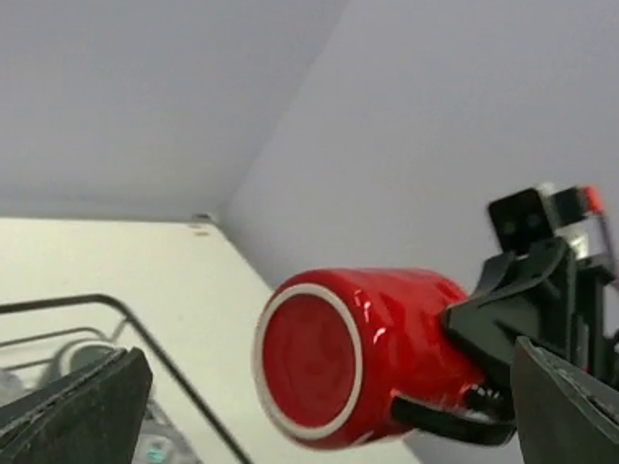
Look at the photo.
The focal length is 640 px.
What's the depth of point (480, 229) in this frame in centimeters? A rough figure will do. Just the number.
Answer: 86
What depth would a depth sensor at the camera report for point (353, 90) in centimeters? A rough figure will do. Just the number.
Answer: 99
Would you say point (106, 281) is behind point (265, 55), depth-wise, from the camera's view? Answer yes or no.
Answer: No.
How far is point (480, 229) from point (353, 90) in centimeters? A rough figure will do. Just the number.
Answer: 30
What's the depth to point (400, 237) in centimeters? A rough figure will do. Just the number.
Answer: 93
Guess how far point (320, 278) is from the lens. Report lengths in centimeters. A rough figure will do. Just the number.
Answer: 28
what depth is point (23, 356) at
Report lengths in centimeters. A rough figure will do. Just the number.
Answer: 63
